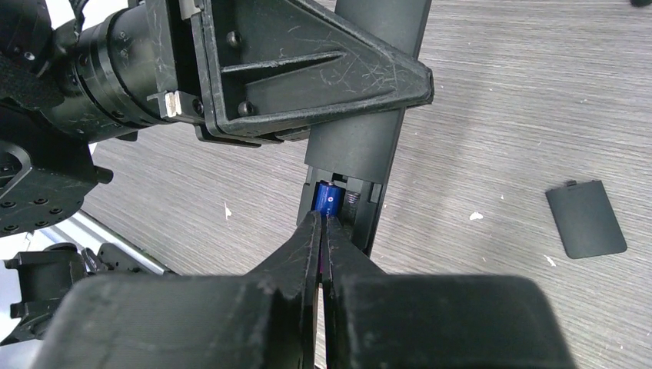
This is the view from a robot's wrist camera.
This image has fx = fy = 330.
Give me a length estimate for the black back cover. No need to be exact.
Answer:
2 inches
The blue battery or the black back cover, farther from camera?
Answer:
The black back cover
